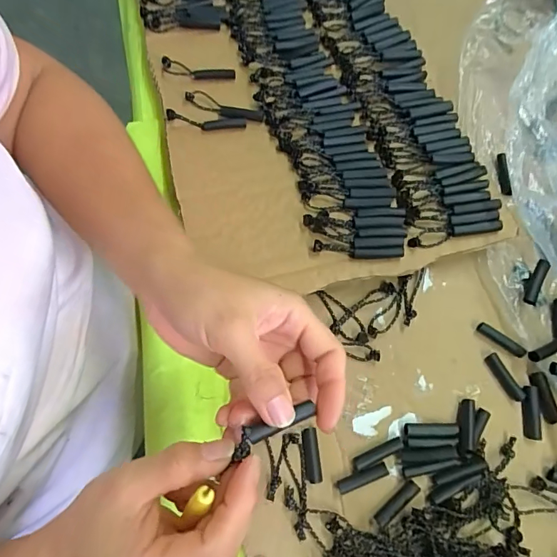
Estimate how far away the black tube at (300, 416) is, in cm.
21.7
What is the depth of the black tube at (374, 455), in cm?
31.1
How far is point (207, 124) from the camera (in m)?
0.378
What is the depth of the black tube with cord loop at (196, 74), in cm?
40.2
